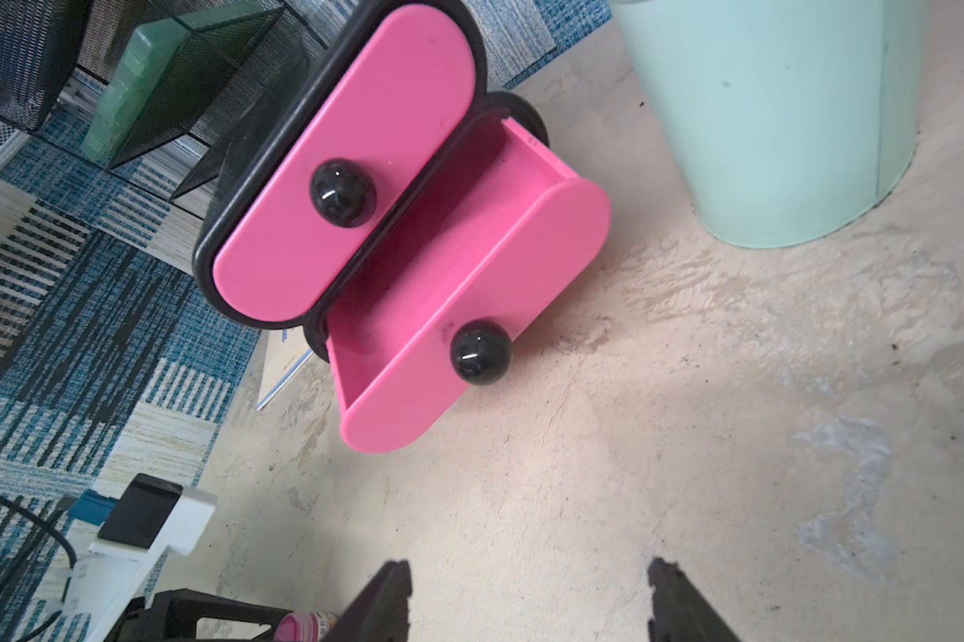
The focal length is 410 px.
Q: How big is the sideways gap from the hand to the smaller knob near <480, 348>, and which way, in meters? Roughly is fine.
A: 0.02 m left
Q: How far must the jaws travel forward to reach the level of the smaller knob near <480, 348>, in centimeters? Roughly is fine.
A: 11 cm
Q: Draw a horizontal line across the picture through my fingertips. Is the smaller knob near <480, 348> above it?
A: yes
